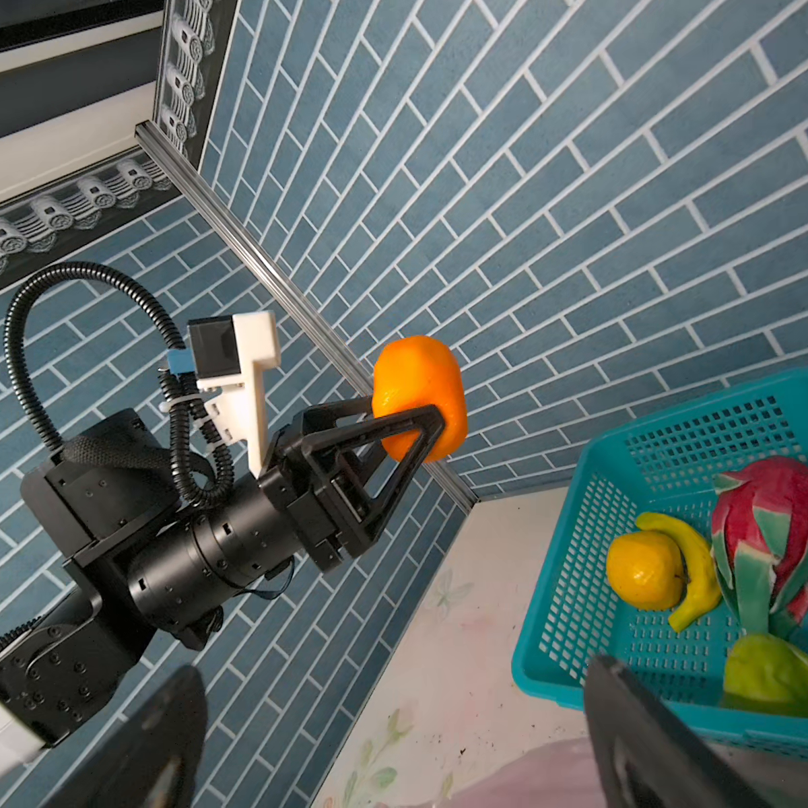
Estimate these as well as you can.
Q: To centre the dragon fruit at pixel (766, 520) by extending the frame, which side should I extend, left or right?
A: right
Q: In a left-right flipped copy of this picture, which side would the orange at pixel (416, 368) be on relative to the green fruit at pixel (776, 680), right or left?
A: right
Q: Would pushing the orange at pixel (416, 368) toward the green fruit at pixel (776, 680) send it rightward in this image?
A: yes
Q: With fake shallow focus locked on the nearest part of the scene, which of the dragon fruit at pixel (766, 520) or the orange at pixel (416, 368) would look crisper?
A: the orange
